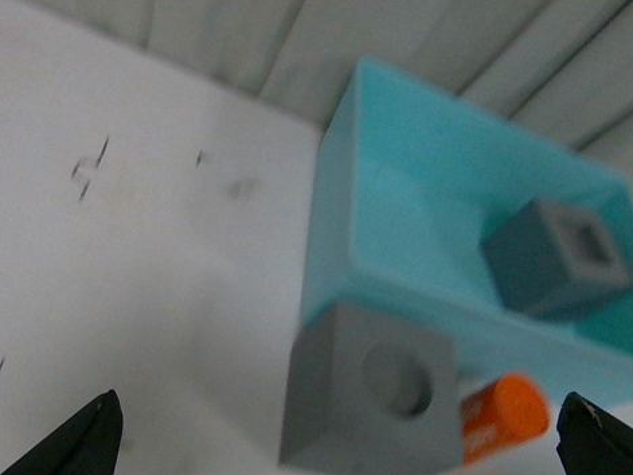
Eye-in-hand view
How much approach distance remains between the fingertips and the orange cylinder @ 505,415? 180 mm
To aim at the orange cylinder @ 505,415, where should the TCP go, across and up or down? right by 137 mm and down by 176 mm
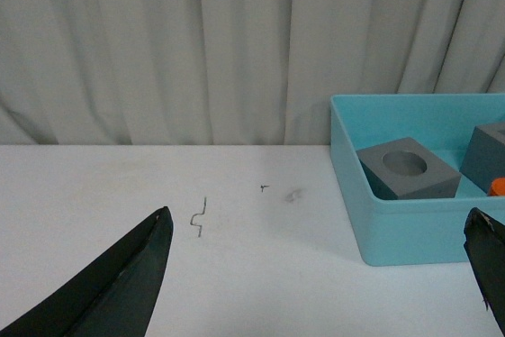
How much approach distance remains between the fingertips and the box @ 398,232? 189 mm
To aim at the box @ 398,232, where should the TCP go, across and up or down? right by 113 mm and down by 197 mm
